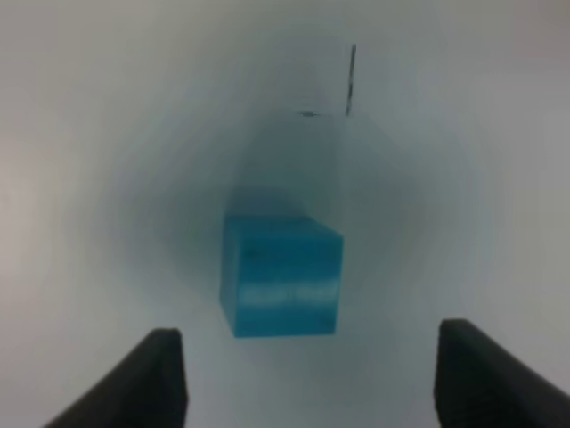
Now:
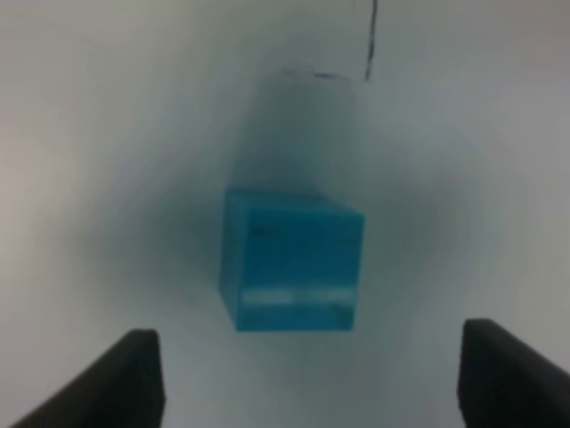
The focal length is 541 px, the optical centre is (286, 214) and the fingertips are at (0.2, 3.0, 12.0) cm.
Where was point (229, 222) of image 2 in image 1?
[227, 245]
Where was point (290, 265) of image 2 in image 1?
[279, 280]
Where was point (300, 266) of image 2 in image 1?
[288, 280]
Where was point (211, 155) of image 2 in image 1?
[211, 188]
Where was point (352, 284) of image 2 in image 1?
[334, 294]
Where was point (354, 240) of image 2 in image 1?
[334, 258]
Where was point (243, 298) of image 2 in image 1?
[239, 310]
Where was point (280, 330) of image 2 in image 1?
[271, 337]
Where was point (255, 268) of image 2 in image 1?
[249, 283]
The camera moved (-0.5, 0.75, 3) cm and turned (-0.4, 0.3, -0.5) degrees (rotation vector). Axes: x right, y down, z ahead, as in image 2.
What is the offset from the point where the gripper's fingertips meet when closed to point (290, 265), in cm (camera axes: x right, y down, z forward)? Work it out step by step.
Match in image 1: (279, 280)
Lens distortion: small
Without the rotation = (279, 280) rotated by (0.4, -0.3, 0.5) degrees = (276, 276)
Parallax in x = 276 - 290 = -14 px
Pixels from centre = 276 - 286 = -10 px
Depth = (focal length · move right - pixels from centre · move ahead) / parallax = (541 · (-0.5) - (-10) · 3) / (-14) = (-270.5 - (-30)) / (-14) = -240.5 / (-14) = 17.2 cm
Right of the camera = (x - centre x) · depth / focal length = (290 - 286) · 17.2 / 541 = 0.1 cm
Down from the camera = (y - centre y) · depth / focal length = (265 - 214) · 17.2 / 541 = 1.6 cm
From the fingertips = (right, down, depth) - fingertips = (0.1, 1.6, 17.2) - (0.2, 3.0, 12.0) = (-0.1, -1.4, 5.2) cm
Would closing now pinch that exact spot? no
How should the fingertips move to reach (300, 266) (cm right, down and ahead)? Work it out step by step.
Match in image 1: (288, 280)
Lens distortion: small
Without the rotation = (288, 280) rotated by (0.4, -0.3, 0.5) degrees = (285, 276)
Parallax in x = 285 - 300 = -15 px
Pixels from centre = 285 - 286 = -1 px
Depth = (focal length · move right - pixels from centre · move ahead) / parallax = (541 · (-0.5) - (-1) · 3) / (-15) = (-270.5 - (-3)) / (-15) = -267.5 / (-15) = 17.8 cm
Right of the camera = (x - centre x) · depth / focal length = (300 - 286) · 17.8 / 541 = 0.5 cm
Down from the camera = (y - centre y) · depth / focal length = (266 - 214) · 17.8 / 541 = 1.7 cm
From the fingertips = (right, down, depth) - fingertips = (0.5, 1.7, 17.8) - (0.2, 3.0, 12.0) = (0.3, -1.3, 5.8) cm
Would closing now pinch that exact spot? no
